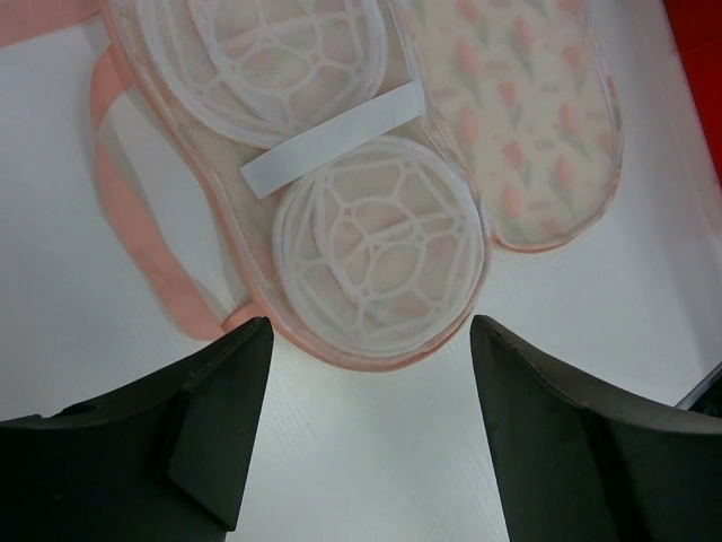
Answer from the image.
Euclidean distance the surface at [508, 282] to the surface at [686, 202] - 23.9cm
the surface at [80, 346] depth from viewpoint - 25.8cm
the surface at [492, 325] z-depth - 13.5cm
